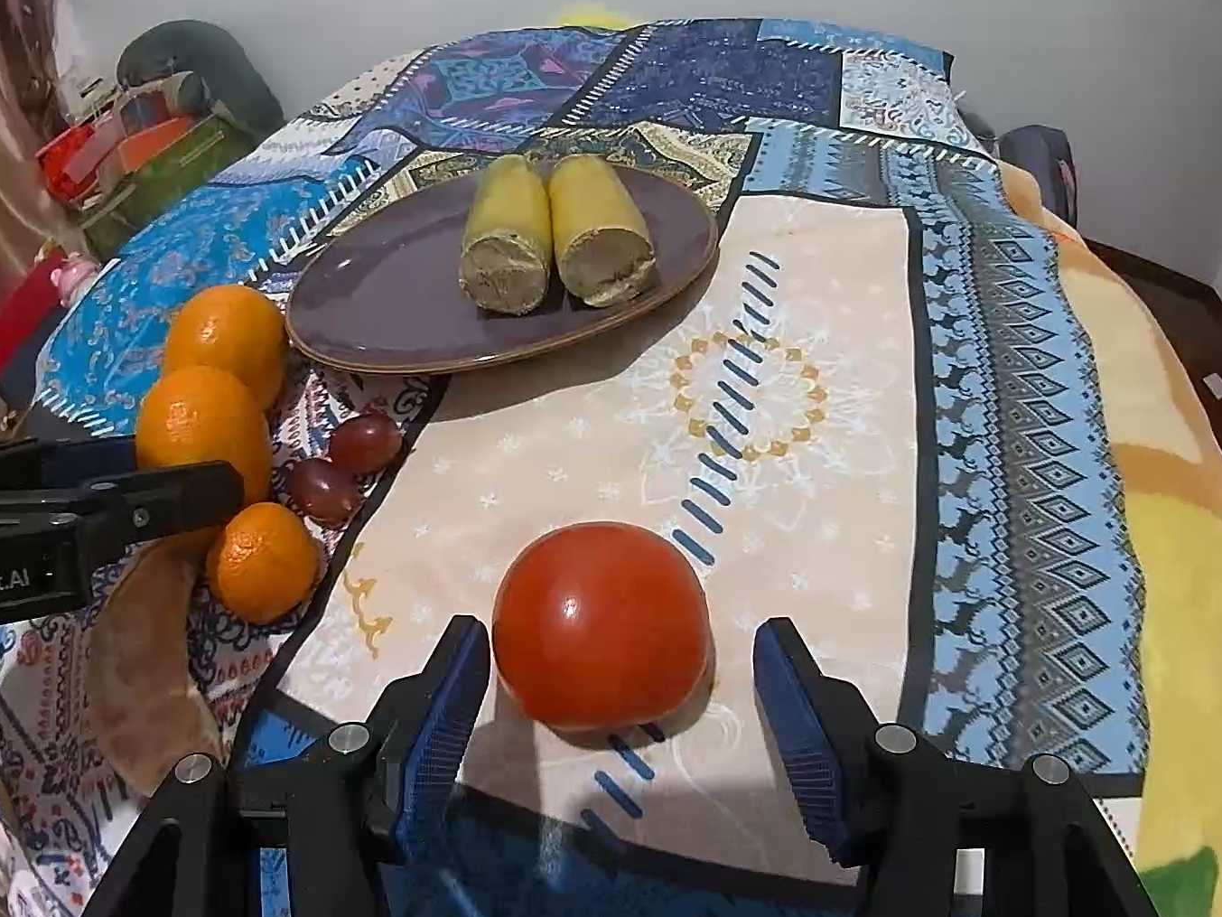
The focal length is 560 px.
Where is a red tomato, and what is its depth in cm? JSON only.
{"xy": [601, 620], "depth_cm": 10.3}
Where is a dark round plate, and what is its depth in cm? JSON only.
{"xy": [380, 302], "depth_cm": 22.1}
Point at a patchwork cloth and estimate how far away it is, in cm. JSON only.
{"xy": [907, 428], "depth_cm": 16.5}
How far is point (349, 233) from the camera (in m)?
0.251
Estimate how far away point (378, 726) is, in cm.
7.9
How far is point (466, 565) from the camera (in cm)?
15.3
